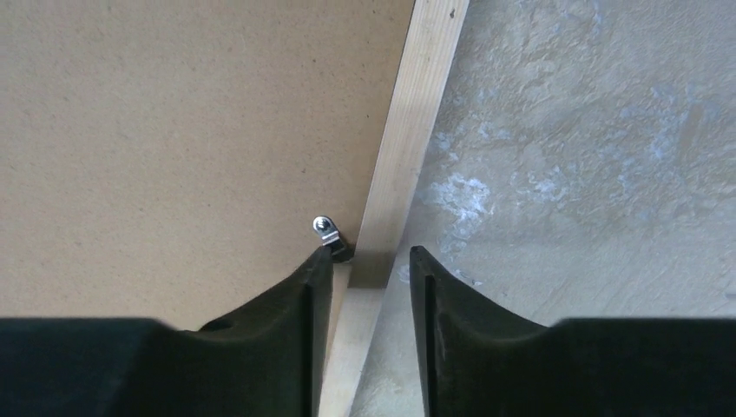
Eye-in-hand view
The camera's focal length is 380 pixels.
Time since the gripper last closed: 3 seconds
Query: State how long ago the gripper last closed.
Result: The gripper last closed 3 seconds ago.
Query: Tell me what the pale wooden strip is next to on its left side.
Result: The pale wooden strip is next to a flat brown board.
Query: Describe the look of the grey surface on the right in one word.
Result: Mottled
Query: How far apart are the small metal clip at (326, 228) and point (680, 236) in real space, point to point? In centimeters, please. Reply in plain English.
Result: In the real scene, the small metal clip at (326, 228) and point (680, 236) are separated by 14.9 cm, point to point.
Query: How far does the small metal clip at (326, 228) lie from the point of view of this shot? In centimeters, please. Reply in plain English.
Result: The small metal clip at (326, 228) is at a depth of 15.5 cm.
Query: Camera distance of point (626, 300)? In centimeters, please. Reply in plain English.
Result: From the viewpoint of this photo, point (626, 300) is 17.1 cm away.
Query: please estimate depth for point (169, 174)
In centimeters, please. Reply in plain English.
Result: The range from the camera to point (169, 174) is 14.8 cm.
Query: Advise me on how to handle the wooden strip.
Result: Grip it gently across its narrow width and avoid knocking the small metal piece beside it.
